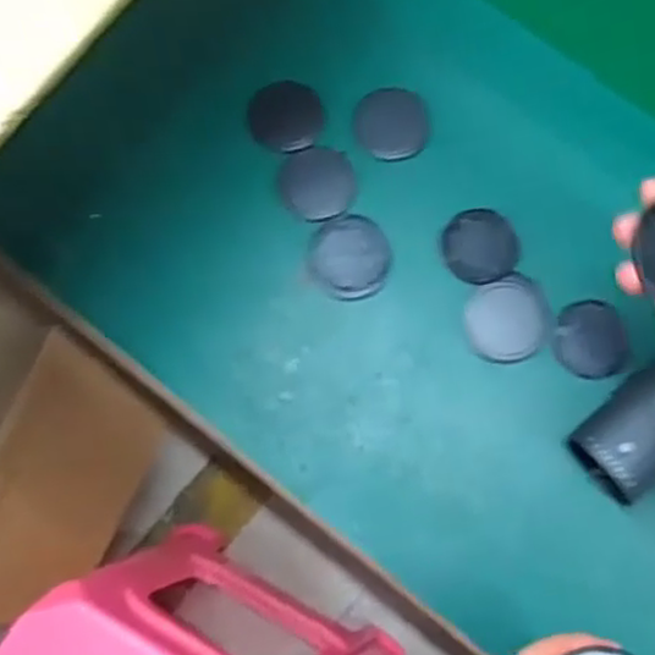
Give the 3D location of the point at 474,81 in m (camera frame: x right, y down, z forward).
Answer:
(0.105, -0.172, 0.584)

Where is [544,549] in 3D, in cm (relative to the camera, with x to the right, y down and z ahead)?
(13.5, 13.6, 50.4)

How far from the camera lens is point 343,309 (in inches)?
21.95

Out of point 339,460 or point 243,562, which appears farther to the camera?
point 243,562

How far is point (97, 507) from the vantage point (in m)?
1.026

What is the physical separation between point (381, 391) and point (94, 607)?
1.383 feet

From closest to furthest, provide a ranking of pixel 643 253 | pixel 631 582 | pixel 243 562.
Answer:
pixel 643 253, pixel 631 582, pixel 243 562

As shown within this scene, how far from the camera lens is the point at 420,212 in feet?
1.850

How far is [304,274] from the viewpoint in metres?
0.572

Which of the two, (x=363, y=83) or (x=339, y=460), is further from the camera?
(x=363, y=83)

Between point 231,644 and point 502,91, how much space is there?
0.980m

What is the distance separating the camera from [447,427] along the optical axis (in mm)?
520

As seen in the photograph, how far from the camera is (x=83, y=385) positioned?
39.13 inches

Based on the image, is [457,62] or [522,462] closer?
[522,462]

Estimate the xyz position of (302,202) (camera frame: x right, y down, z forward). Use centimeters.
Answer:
(-1.3, -8.4, 57.8)

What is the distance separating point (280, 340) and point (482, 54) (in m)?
0.246

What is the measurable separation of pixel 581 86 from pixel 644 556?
1.064 feet

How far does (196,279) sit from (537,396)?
0.238 metres

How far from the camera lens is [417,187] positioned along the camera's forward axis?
0.570 m

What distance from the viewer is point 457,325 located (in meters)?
0.535

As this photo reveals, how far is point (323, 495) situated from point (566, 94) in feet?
1.049

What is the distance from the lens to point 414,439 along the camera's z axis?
0.523m

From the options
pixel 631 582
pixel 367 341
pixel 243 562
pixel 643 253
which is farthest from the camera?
pixel 243 562
